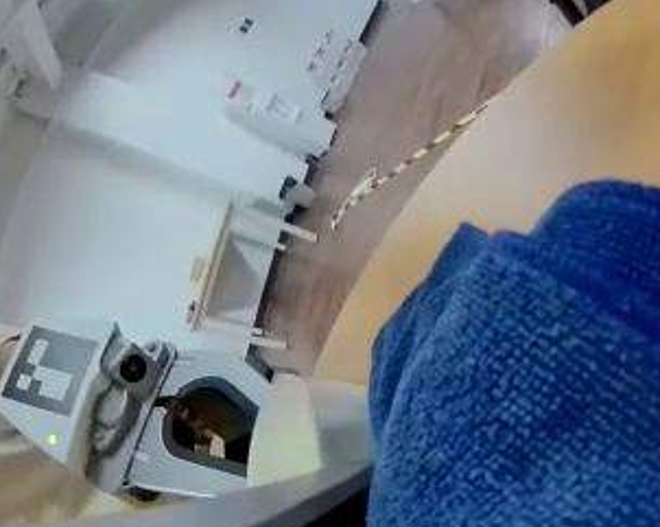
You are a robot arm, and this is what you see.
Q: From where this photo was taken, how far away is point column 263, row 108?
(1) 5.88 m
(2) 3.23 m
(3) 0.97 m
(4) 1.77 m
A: (2) 3.23 m
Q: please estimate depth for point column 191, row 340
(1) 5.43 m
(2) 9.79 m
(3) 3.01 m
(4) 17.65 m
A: (3) 3.01 m
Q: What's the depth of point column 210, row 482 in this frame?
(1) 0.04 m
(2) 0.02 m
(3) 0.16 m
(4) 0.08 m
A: (3) 0.16 m
